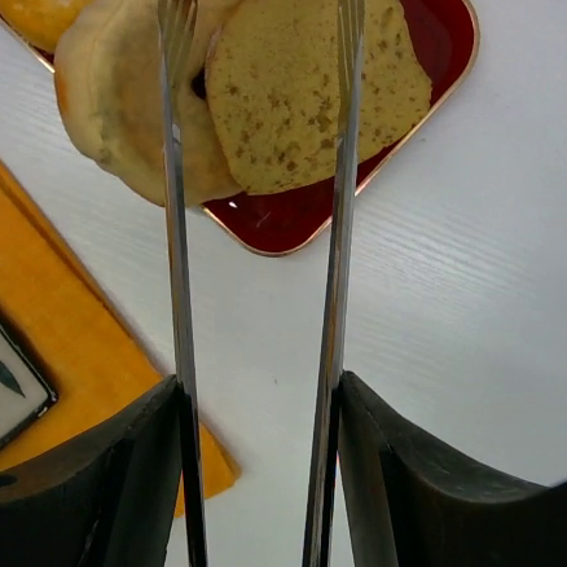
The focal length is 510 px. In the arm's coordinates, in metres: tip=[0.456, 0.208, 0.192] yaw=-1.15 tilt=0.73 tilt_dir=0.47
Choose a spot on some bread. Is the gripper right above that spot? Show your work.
Bread: at (272, 57)
Where the gripper would land: (284, 310)
Gap right in the image: about -0.001 m
Gap up in the image: about 0.120 m
Image right, in the arm's axes = (cos(yaw), sin(yaw)) = (cos(-1.15), sin(-1.15)) = (0.408, -0.913)
Image up, in the arm's axes = (-sin(yaw), cos(yaw)) = (0.913, 0.408)
Move = gap right * image right + gap up * image up = -0.001 * (0.408, -0.913) + 0.120 * (0.913, 0.408) = (0.109, 0.050) m
New position = tip + move = (0.456, 0.208) + (0.109, 0.050) = (0.565, 0.258) m
Length of the move = sqrt(0.109^2 + 0.050^2) = 0.120 m
Lined up (within 0.02 m)? 0.120 >= 0.02, so no
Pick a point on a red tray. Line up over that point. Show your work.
Red tray: at (272, 225)
Where the gripper would land: (284, 310)
Gap right in the image: about -0.006 m
Gap up in the image: about 0.049 m
Image right, in the arm's axes = (cos(yaw), sin(yaw)) = (cos(-1.15), sin(-1.15)) = (0.408, -0.913)
Image up, in the arm's axes = (-sin(yaw), cos(yaw)) = (0.913, 0.408)
Move = gap right * image right + gap up * image up = -0.006 * (0.408, -0.913) + 0.049 * (0.913, 0.408) = (0.042, 0.025) m
New position = tip + move = (0.456, 0.208) + (0.042, 0.025) = (0.498, 0.233) m
Length of the move = sqrt(0.042^2 + 0.025^2) = 0.049 m
Lined up before the move (within 0.02 m)? 0.049 >= 0.02, so no
